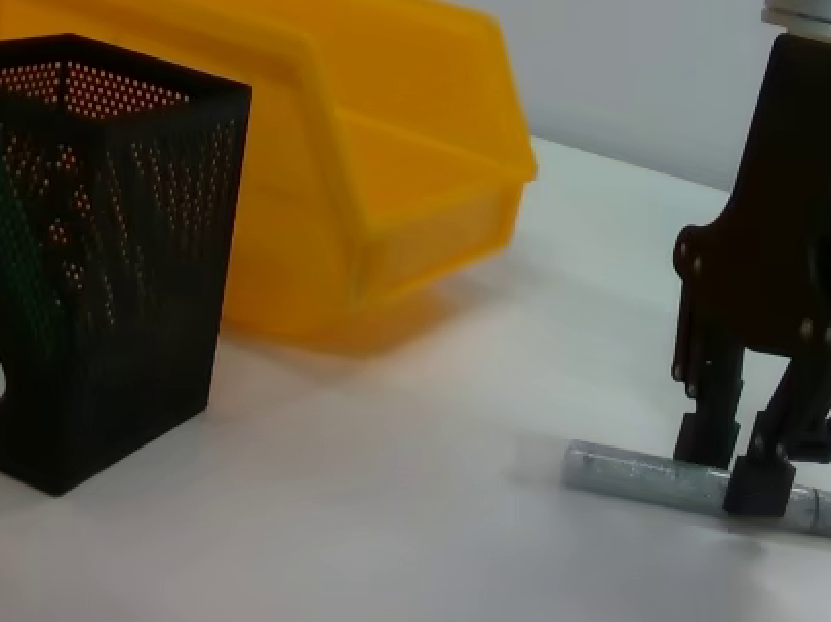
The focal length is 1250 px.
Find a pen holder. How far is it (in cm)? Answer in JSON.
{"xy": [58, 249], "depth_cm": 33.3}
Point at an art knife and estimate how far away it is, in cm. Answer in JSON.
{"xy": [632, 475], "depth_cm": 40.5}
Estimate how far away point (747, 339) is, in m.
0.371
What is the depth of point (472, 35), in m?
0.539
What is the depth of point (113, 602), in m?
0.311
